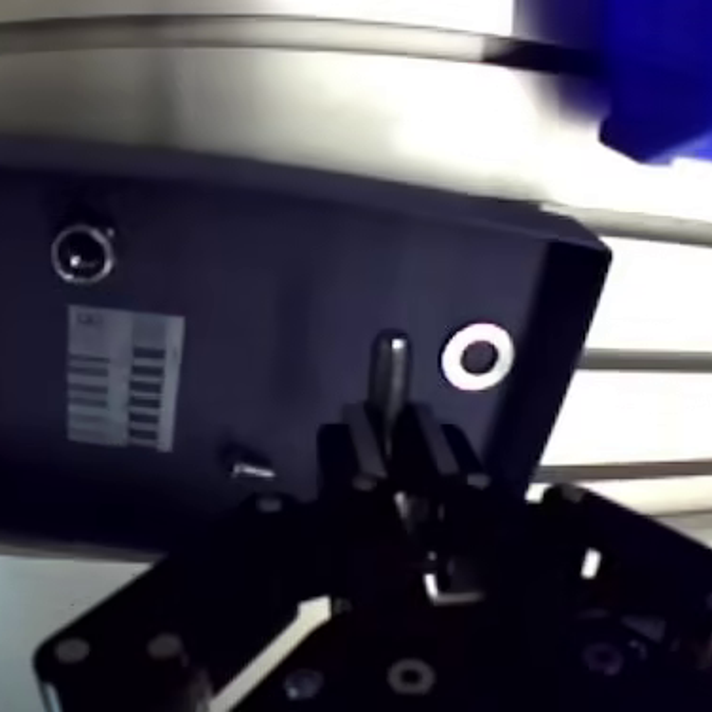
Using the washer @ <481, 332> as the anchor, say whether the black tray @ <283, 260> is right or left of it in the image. Left.
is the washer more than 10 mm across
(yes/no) Yes.
